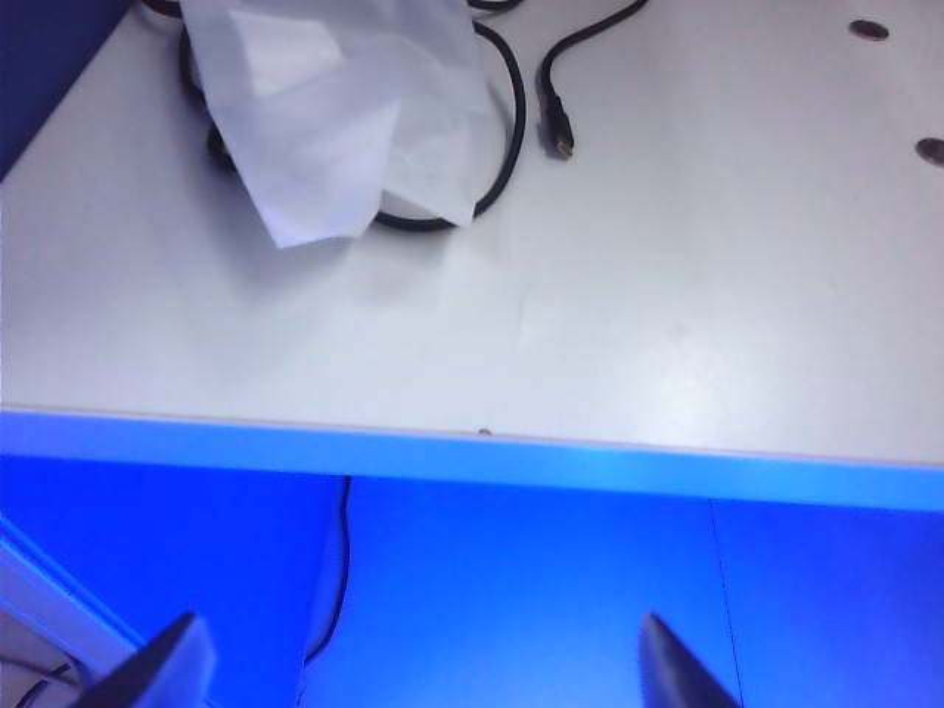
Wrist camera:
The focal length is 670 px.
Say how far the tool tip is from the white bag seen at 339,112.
approx 16.2 cm
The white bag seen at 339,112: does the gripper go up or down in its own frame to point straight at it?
up
